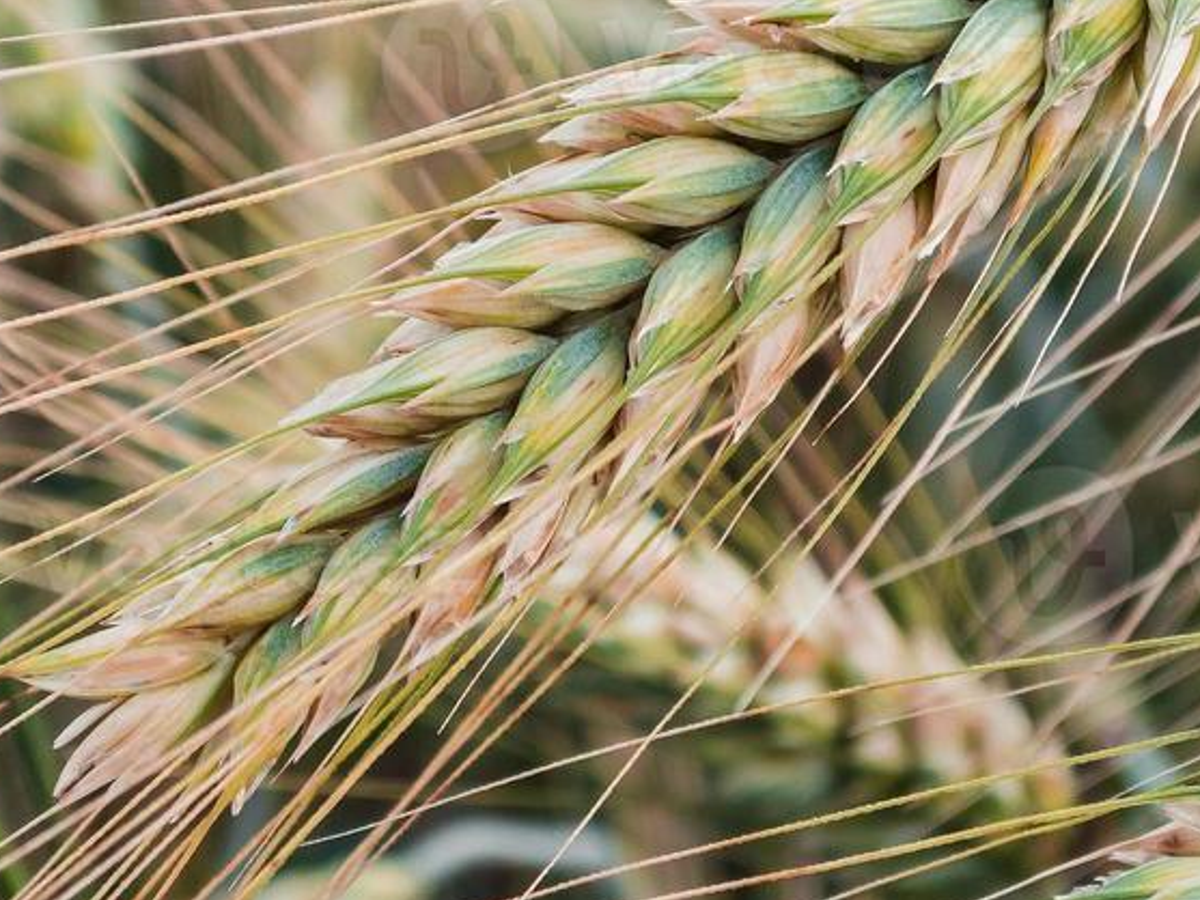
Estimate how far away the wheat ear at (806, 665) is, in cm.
41.8
